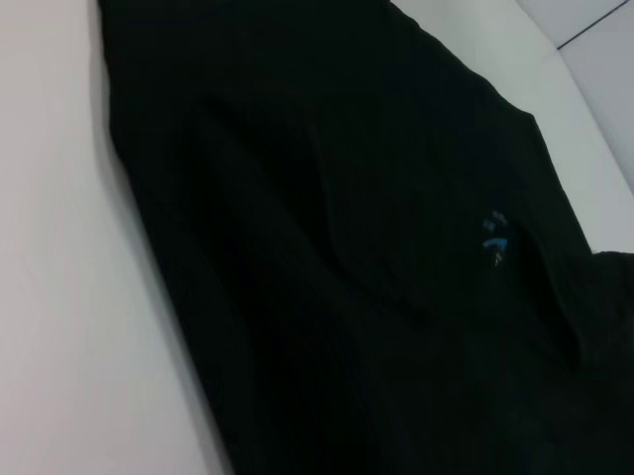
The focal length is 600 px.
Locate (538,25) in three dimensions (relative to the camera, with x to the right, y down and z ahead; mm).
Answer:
(383, -363, 1024)

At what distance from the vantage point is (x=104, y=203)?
0.644 feet

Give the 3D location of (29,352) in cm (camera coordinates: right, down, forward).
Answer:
(-7.3, 2.9, 15.8)

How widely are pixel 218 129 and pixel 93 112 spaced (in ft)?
0.168

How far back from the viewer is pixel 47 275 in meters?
0.170

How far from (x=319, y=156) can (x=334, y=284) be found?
80mm

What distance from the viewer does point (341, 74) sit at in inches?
14.91

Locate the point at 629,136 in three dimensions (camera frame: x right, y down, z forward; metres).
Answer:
(0.498, -0.164, 0.952)

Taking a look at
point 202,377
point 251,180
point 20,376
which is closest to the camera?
point 20,376

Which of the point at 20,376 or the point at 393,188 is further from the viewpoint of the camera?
the point at 393,188

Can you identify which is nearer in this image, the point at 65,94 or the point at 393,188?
the point at 65,94

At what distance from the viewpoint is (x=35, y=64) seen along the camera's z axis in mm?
202

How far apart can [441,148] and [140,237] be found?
28.3 cm

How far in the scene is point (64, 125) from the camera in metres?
0.200

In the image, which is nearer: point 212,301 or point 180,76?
point 212,301

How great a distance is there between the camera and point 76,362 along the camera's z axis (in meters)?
0.166

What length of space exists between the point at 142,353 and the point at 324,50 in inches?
9.99

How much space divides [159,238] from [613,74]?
98.9 centimetres

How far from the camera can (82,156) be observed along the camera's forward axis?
19.9cm

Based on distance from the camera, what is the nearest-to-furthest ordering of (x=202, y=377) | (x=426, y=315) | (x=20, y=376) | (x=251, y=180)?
(x=20, y=376) < (x=202, y=377) < (x=251, y=180) < (x=426, y=315)

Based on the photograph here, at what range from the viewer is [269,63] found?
0.315 m

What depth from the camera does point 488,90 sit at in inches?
22.53

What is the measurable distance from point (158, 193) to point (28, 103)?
0.049 metres
